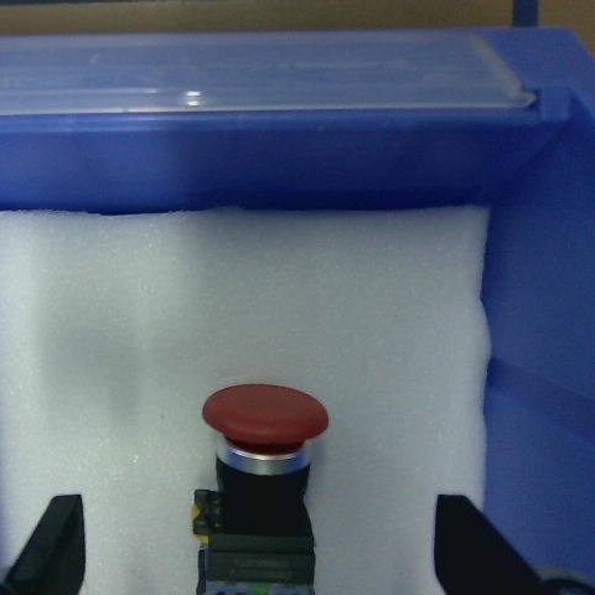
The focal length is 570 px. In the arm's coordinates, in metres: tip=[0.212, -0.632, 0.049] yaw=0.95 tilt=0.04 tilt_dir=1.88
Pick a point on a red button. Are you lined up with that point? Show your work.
Red button: pixel (262, 418)
Spot straight below the gripper: (260, 488)
Gap right in the picture ≈ 0.001 m
Gap up in the picture ≈ 0.021 m
Picture right, in the arm's axes = (cos(yaw), sin(yaw)) = (cos(0.95), sin(0.95)) = (0.582, 0.813)
Picture up, in the arm's axes = (-sin(yaw), cos(yaw)) = (-0.813, 0.582)
Move = gap right * picture right + gap up * picture up = 0.001 * (0.582, 0.813) + 0.021 * (-0.813, 0.582) = (-0.016, 0.013) m
Target = tip + move = (0.212, -0.632) + (-0.016, 0.013) = (0.196, -0.619) m
Distance to move = sqrt((-0.016)^2 + 0.013^2) = 0.021 m
Lined up (within 0.02 m)? 0.021 >= 0.02, so no
